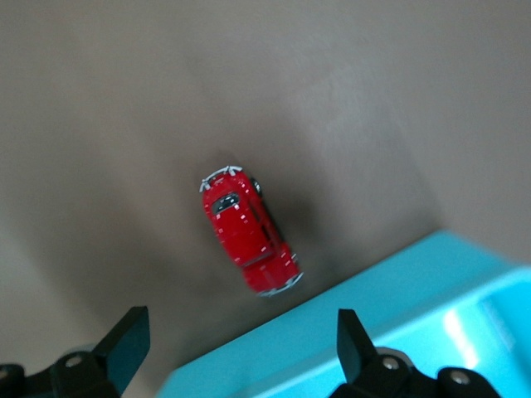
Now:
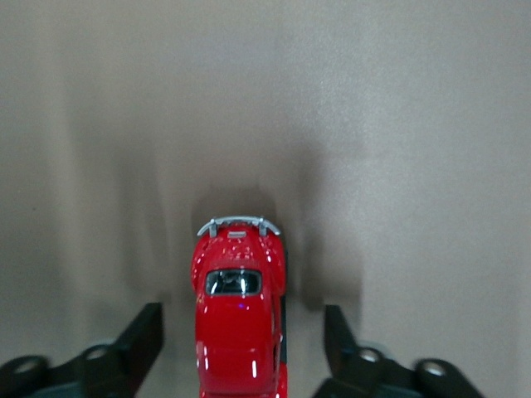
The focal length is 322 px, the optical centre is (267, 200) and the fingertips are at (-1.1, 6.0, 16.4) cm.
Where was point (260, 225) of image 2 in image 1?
[228, 169]
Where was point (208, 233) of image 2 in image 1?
[205, 187]
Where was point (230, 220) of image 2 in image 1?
[212, 175]
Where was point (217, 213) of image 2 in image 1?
[205, 176]
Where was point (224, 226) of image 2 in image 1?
[211, 180]
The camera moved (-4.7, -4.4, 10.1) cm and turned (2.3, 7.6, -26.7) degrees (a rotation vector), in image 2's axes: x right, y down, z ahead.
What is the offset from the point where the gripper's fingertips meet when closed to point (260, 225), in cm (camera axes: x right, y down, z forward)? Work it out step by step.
Match in image 1: (228, 169)
Lens distortion: small
Corrected for the turn = (228, 169) rotated by (-2.3, -7.6, 26.7) degrees = (201, 157)
Parallax in y = 157 - 225 = -68 px
Pixels from centre = 157 - 200 = -43 px
Depth = (focal length * move down - pixels from centre * move ahead) / parallax = (322 * (-4.4) - (-43) * 10.1) / (-68) = (-1416.8 - (-434.3)) / (-68) = -982.5 / (-68) = 14.4 cm
Right of the camera = (x - centre x) * depth / focal length = (260 - 267) * 14.4 / 322 = -0.3 cm
Down from the camera = (y - centre y) * depth / focal length = (225 - 200) * 14.4 / 322 = 1.1 cm
Offset = (right, down, depth) - fingertips = (-0.3, 1.1, 14.4) - (-1.1, 6.0, 16.4) = (0.8, -4.9, -2.0) cm
Between the fingers? no
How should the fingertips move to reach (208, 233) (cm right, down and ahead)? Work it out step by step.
Match in image 1: (205, 187)
Lens distortion: small
Corrected for the turn = (205, 187) rotated by (-2.3, -7.6, 26.7) degrees = (171, 162)
Parallax in y = 162 - 233 = -71 px
Pixels from centre = 162 - 200 = -38 px
Depth = (focal length * move down - pixels from centre * move ahead) / parallax = (322 * (-4.4) - (-38) * 10.1) / (-71) = (-1416.8 - (-383.8)) / (-71) = -1033 / (-71) = 14.5 cm
Right of the camera = (x - centre x) * depth / focal length = (208 - 267) * 14.5 / 322 = -2.7 cm
Down from the camera = (y - centre y) * depth / focal length = (233 - 200) * 14.5 / 322 = 1.5 cm
Offset = (right, down, depth) - fingertips = (-2.7, 1.5, 14.5) - (-1.1, 6.0, 16.4) = (-1.6, -4.5, -1.9) cm
Between the fingers? no
